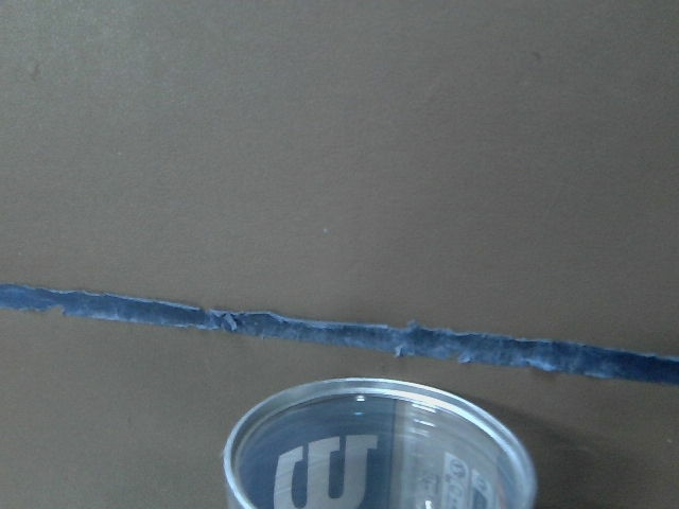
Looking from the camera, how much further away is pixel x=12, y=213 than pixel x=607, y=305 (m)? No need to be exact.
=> 0.03
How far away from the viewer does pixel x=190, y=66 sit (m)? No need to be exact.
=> 0.15
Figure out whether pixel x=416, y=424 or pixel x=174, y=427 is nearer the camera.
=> pixel x=416, y=424
